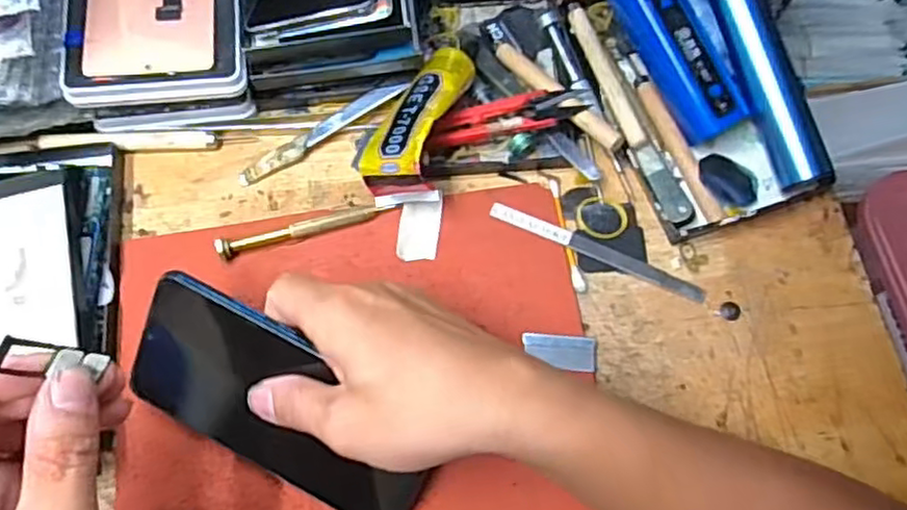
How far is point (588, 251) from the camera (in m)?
0.41
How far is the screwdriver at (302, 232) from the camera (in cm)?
41.4
